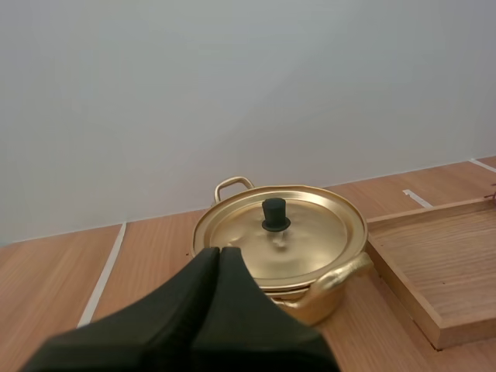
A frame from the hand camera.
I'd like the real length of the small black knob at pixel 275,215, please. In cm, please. Roughly 3.2 cm
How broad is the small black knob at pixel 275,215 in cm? Roughly 2.0 cm
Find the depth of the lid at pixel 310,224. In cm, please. Roughly 29.1 cm
